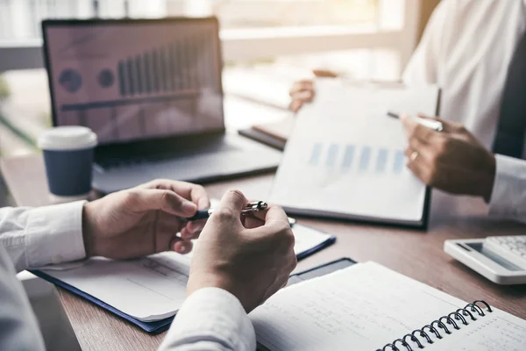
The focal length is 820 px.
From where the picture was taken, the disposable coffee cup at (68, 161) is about 40.2 in away.
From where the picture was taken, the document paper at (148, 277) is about 32.9 in away.
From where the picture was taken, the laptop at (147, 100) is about 49.2 in away.
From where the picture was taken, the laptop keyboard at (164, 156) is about 48.2 in away.
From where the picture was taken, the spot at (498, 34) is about 55.7 in away.
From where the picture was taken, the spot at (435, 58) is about 60.1 in away.
